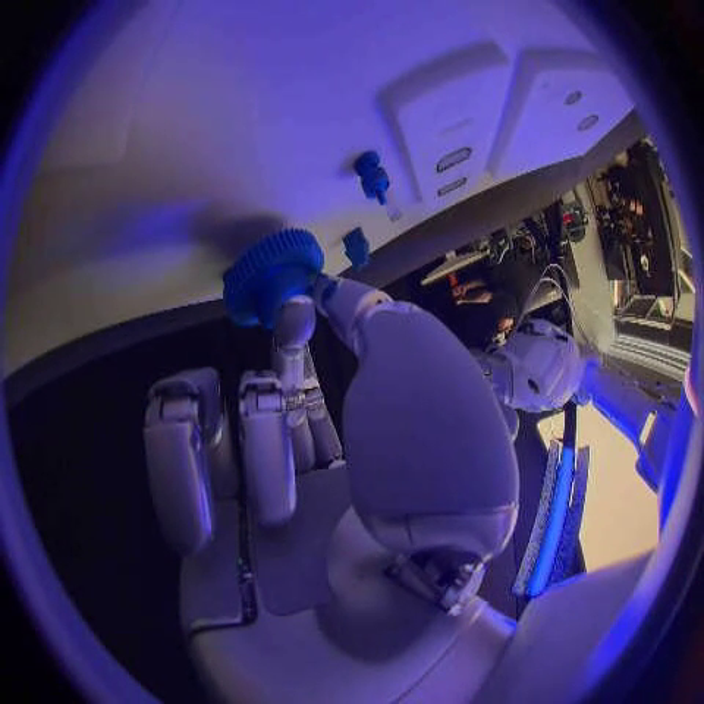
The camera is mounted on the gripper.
Q: Tell me by how much the spot at (219, 231) is farther from the camera than the board located at (294, 132).
Options: 106 mm | 27 mm | 53 mm
A: 27 mm
Q: Which of the spot at (377, 225) and the spot at (292, 162) is at the front, depth-wise?
Options: the spot at (377, 225) | the spot at (292, 162)
A: the spot at (292, 162)
Q: The small blue peg located at (374, 176) closer than 200 mm to the lens?
Options: No | Yes
A: Yes
Q: From the camera, how far is the spot at (244, 229)?
Options: 62 mm | 90 mm | 130 mm
A: 90 mm
